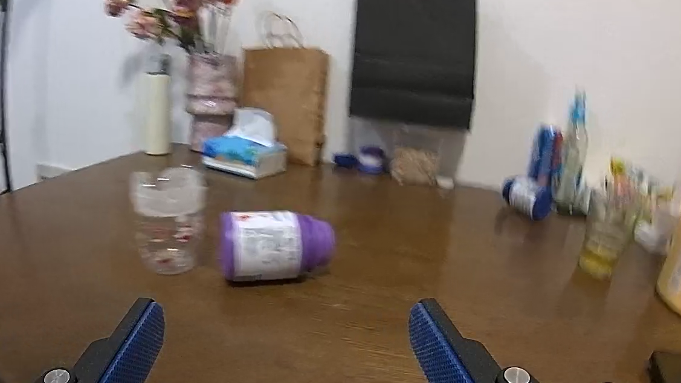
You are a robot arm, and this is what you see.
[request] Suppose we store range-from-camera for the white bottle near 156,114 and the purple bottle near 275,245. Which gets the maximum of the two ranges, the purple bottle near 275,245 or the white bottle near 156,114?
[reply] the white bottle
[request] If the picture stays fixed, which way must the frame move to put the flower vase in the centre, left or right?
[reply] left
